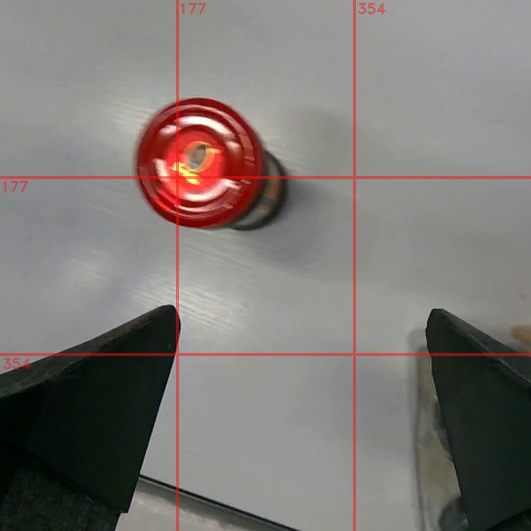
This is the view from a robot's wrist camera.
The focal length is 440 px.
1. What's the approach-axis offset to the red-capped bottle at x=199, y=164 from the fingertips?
93 mm
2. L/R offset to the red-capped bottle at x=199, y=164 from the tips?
Left by 53 mm
